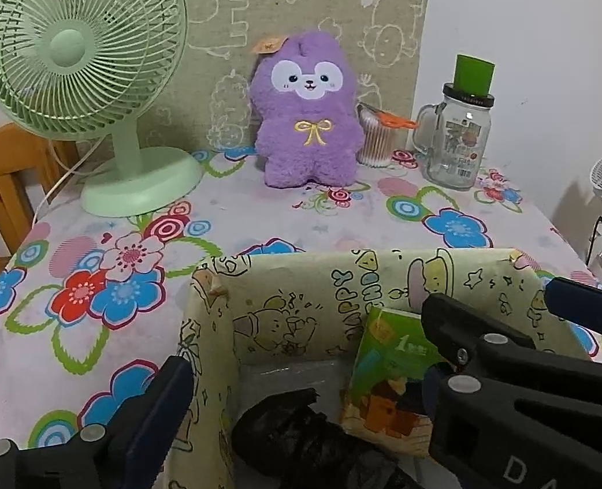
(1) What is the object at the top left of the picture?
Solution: A pale green electric fan
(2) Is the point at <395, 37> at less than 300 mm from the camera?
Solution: No.
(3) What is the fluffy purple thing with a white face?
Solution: It is a plush toy animal.
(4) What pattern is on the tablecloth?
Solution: The tablecloth has a pattern of colourful flowers, leaves and circles.
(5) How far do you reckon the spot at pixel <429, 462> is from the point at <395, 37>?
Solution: 536 mm.
